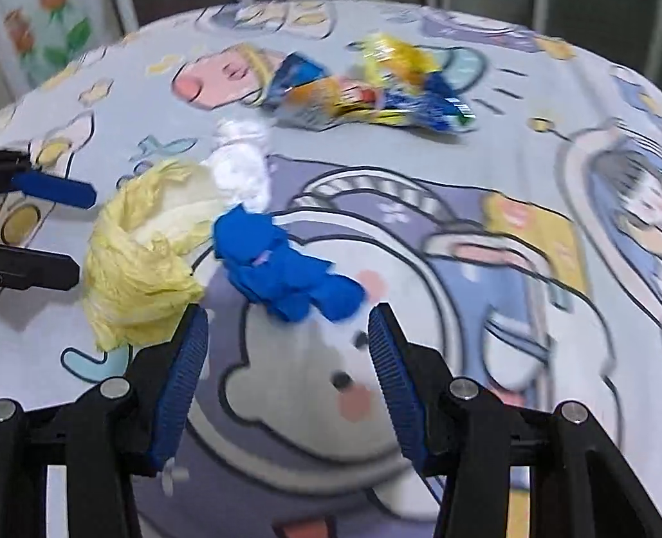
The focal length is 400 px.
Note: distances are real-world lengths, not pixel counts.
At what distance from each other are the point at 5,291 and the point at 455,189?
1.074 feet

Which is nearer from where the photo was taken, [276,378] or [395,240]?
[276,378]

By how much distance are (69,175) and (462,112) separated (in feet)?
1.141

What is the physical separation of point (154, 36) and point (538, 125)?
22.94 inches

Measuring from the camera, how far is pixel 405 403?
0.089m

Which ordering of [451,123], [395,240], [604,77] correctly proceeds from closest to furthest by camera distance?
[395,240] → [451,123] → [604,77]

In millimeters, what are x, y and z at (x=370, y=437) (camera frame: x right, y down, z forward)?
(19, 75, 165)

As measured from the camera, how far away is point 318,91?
0.881 feet

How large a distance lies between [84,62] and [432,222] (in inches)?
23.05

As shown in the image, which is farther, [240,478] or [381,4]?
[381,4]

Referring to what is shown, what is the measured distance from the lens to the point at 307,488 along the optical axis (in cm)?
15.0

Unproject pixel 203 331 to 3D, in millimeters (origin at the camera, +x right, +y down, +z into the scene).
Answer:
(-39, 20, 118)

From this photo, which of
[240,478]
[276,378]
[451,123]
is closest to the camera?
[240,478]

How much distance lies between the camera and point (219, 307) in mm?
213

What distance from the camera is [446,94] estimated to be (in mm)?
285

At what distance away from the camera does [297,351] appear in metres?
0.196

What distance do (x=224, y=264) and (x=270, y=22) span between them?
1.568ft

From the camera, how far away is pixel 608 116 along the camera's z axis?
0.319 meters

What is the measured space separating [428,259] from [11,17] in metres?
2.360

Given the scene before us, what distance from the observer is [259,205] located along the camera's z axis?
253mm

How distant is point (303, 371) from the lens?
0.188m

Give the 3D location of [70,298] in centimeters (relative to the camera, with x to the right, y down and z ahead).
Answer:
(-16.2, 2.4, 21.1)
